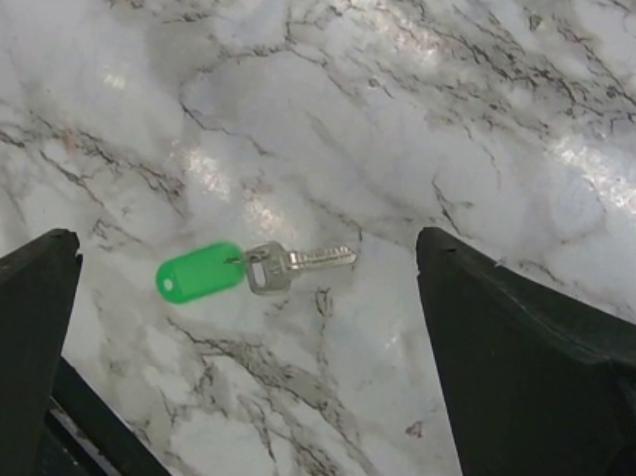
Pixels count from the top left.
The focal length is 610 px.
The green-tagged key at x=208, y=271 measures 22 mm across.
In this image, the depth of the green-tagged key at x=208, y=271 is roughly 291 mm.
